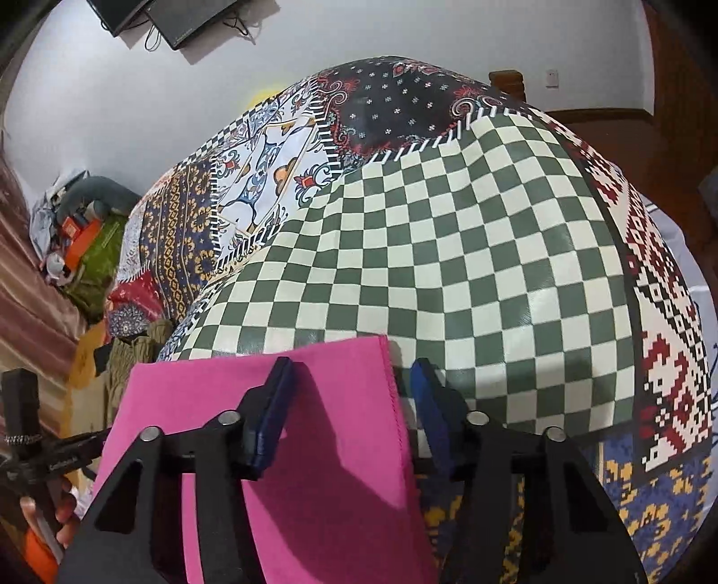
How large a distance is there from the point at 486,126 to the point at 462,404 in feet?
0.567

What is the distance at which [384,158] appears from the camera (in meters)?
0.198

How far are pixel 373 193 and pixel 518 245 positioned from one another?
11.0 centimetres

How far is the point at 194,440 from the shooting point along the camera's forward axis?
2.65 inches

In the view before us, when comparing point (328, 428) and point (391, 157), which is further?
point (391, 157)

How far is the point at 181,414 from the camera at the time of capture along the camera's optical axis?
0.365ft

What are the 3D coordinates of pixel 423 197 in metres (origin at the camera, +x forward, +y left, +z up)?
(0.171, -0.048, 0.066)

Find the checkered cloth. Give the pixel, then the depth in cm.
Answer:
(471, 270), 13.9 cm

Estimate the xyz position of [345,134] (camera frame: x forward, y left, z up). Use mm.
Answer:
(237, 6, 158)

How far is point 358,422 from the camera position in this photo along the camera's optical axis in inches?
4.01

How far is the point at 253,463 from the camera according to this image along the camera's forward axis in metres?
0.065

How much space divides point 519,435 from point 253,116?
51.3cm

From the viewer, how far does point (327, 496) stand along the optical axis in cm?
8.7

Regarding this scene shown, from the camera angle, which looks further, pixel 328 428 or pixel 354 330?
pixel 354 330

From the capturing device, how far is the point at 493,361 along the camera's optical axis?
121mm

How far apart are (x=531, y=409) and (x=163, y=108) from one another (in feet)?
4.786

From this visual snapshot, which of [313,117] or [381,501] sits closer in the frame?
[381,501]

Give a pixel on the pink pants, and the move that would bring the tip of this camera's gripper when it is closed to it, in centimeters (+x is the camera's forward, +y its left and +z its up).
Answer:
[314,449], offset (-3.1, 1.6, -2.4)

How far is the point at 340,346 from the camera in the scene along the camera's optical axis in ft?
0.398
